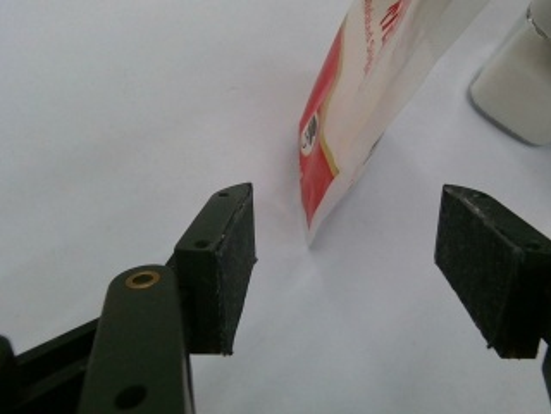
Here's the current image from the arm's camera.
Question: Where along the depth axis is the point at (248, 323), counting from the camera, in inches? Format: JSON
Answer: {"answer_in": 6.7}

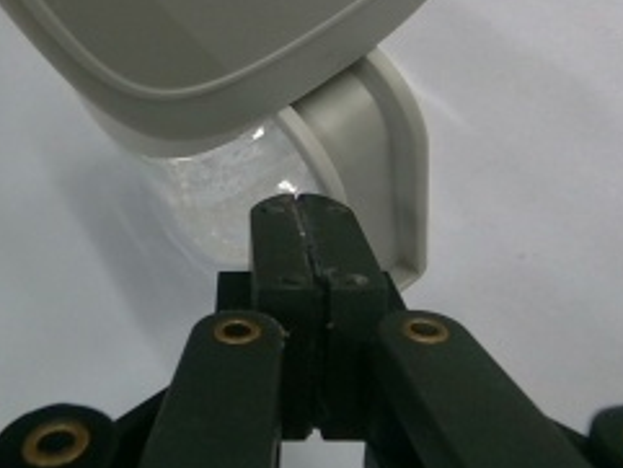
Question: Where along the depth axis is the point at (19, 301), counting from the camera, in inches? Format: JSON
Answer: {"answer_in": 7.4}

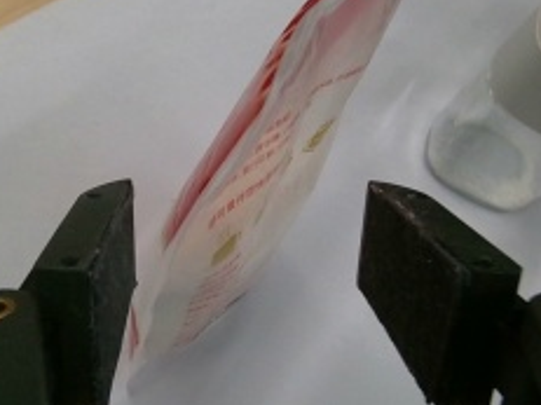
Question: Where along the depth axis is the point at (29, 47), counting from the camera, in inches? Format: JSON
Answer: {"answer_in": 11.9}

